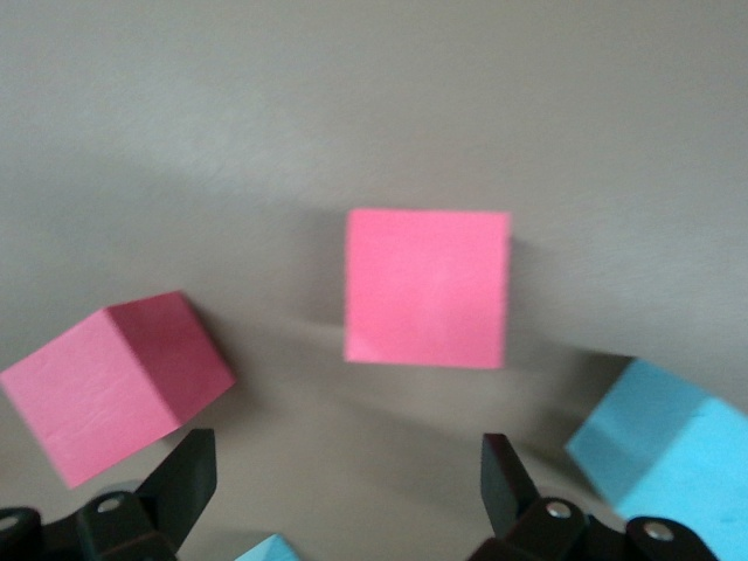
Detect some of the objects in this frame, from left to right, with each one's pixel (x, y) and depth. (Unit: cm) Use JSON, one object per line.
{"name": "pink cube", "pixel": [124, 378], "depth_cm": 18.4}
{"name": "pink cube", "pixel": [428, 288], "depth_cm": 16.6}
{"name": "blue cube", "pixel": [658, 443], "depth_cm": 17.8}

